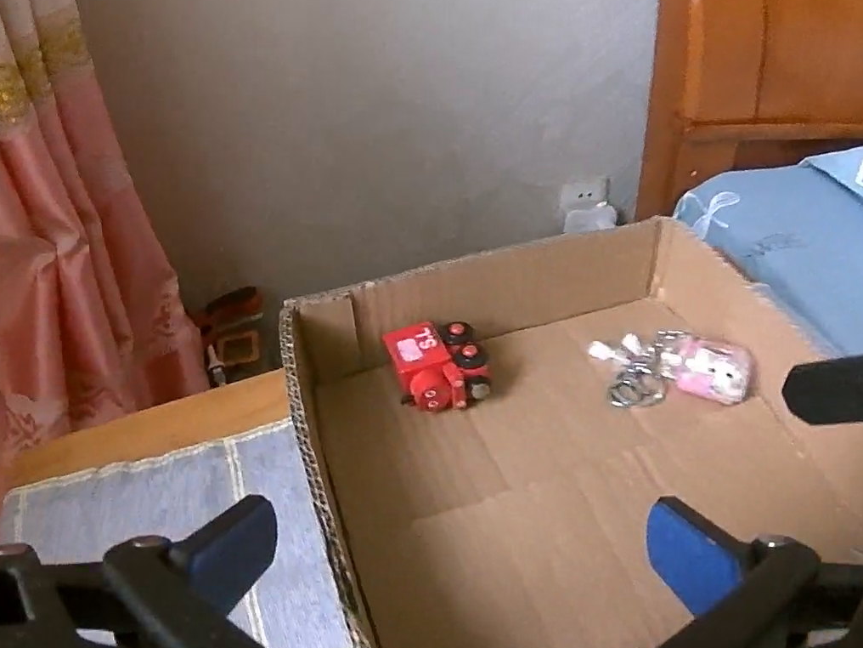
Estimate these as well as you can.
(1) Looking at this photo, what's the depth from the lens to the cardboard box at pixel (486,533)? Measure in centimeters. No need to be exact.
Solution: 29 cm
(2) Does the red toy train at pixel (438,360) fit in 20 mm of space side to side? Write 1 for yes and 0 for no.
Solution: 0
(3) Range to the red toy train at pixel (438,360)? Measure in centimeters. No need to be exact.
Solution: 34 cm
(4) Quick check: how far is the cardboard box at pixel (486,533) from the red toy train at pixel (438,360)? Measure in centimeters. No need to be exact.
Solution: 10 cm
